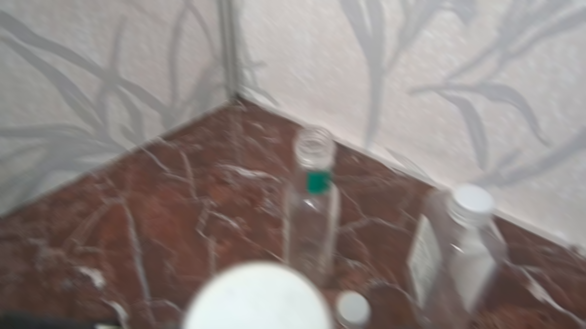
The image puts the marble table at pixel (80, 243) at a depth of 19 inches.
